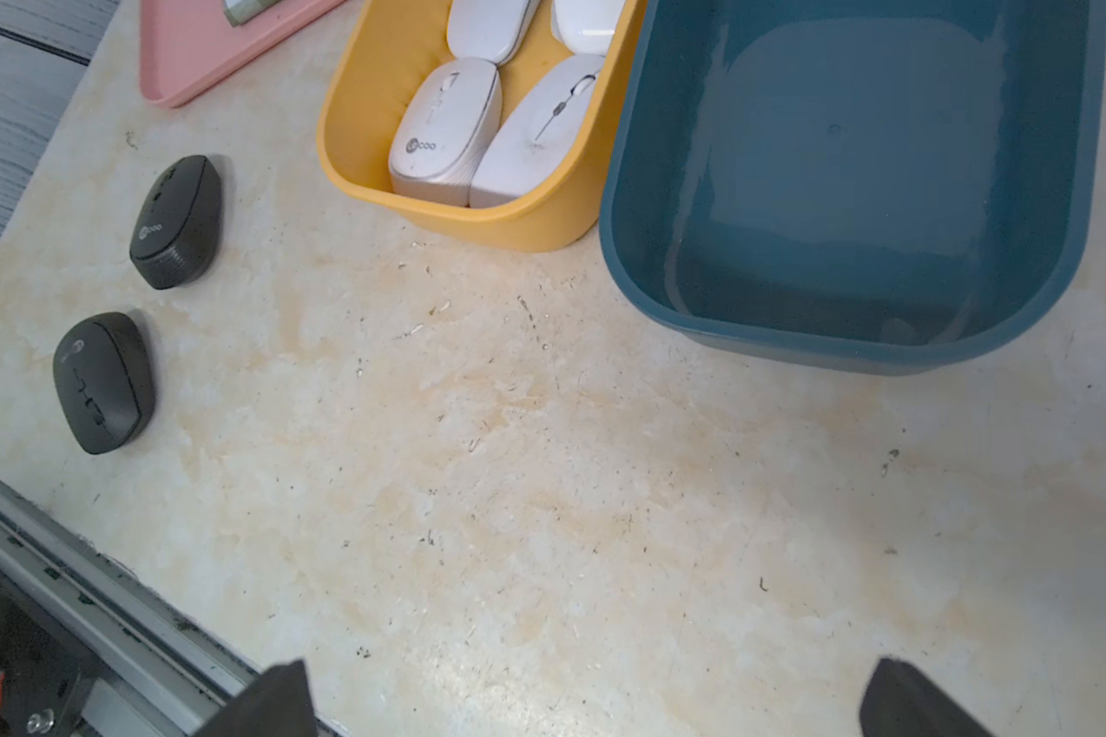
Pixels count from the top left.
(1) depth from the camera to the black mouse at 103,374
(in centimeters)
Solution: 37.0
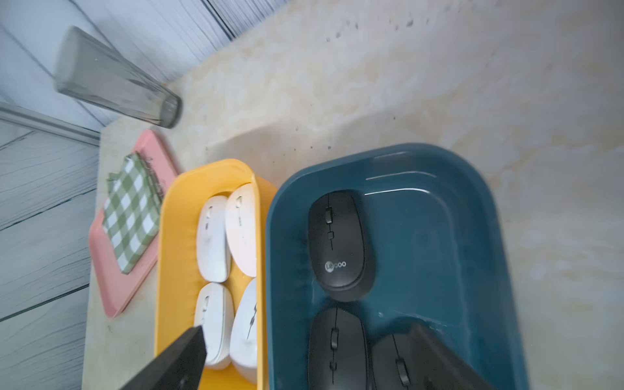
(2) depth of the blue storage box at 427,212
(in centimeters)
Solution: 18.7
